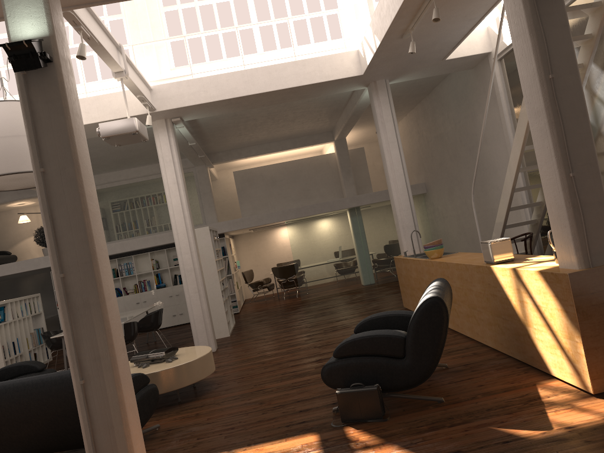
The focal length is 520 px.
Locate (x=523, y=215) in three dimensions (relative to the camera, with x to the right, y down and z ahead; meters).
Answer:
(4.57, -0.23, 10.80)

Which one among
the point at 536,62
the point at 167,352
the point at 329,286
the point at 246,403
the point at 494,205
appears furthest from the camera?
the point at 329,286

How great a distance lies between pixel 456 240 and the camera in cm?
1514

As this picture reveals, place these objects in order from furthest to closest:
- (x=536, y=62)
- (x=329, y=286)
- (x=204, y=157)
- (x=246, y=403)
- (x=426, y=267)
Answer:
(x=329, y=286)
(x=204, y=157)
(x=426, y=267)
(x=246, y=403)
(x=536, y=62)

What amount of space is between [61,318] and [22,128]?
4095mm

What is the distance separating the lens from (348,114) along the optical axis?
565 inches

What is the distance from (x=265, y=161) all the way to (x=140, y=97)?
12.1 meters

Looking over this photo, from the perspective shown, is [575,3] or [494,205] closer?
[575,3]

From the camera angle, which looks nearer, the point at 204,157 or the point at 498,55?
the point at 498,55

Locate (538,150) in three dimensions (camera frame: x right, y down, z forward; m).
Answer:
(2.37, -0.76, 5.25)

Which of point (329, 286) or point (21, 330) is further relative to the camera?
point (329, 286)

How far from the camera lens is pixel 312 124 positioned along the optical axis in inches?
628

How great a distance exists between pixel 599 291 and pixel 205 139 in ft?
39.7

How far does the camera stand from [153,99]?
1030 cm

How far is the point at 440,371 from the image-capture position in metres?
6.53

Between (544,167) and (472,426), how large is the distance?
8.49ft

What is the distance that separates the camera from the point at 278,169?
18.1 m

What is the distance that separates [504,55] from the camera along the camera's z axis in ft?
34.5

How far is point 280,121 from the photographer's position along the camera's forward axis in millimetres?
14803

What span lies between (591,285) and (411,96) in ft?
35.7

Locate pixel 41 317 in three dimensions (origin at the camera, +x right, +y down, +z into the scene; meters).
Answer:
(-6.86, 2.40, 13.79)

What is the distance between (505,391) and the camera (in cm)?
543

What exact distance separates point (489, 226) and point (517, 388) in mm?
7798
